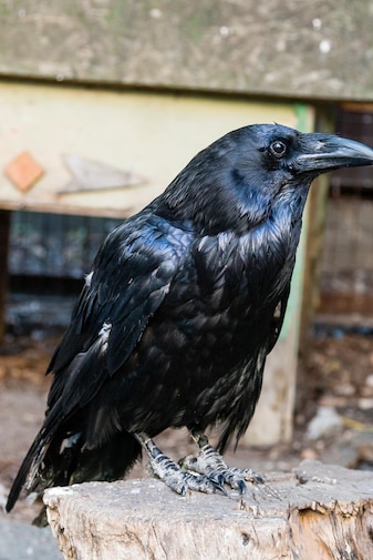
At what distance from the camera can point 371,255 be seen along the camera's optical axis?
338 inches

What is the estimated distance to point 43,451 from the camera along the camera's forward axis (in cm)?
352

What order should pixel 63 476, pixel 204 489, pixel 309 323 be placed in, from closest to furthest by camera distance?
pixel 204 489
pixel 63 476
pixel 309 323

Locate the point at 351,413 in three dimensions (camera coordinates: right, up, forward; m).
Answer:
(0.98, -0.79, 6.40)

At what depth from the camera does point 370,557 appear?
299 cm

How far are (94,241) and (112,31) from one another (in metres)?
3.76

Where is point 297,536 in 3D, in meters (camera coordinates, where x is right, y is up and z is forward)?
(0.30, -0.69, 2.90)

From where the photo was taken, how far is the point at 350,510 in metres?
2.99

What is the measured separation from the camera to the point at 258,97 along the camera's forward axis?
528 centimetres

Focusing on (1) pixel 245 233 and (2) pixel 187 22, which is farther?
(2) pixel 187 22

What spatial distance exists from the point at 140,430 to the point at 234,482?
1.53 ft

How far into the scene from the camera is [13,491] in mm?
3445

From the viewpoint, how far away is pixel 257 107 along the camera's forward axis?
5.31m

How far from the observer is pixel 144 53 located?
520cm

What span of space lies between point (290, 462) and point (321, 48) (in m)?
2.07

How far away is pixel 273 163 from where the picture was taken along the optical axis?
10.4ft

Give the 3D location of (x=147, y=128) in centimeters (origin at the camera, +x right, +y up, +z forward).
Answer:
(-19, 76, 535)

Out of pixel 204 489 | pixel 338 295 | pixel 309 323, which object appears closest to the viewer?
pixel 204 489

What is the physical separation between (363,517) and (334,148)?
3.51ft

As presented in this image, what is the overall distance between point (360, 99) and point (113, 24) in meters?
1.25

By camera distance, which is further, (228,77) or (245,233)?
(228,77)

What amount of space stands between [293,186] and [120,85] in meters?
2.26

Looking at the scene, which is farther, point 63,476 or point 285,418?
point 285,418
